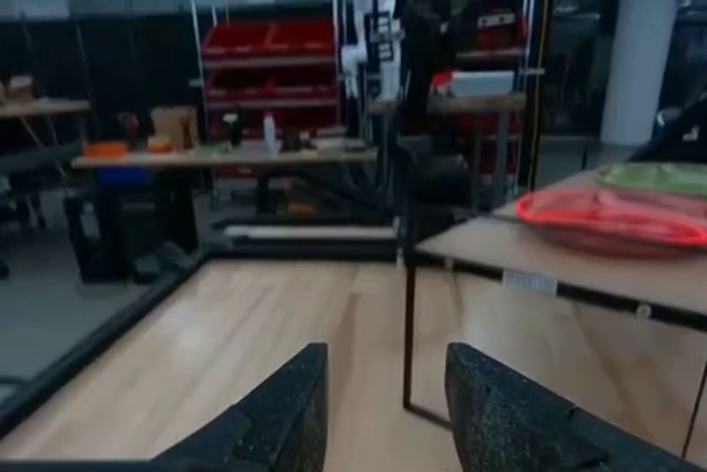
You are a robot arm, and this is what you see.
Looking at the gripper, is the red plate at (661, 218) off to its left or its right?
right
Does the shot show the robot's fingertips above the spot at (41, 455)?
yes
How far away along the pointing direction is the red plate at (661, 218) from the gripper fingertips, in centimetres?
about 30.0 cm
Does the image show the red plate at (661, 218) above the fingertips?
yes
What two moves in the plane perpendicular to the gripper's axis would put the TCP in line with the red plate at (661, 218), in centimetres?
right: 24.0 cm / down: 3.3 cm
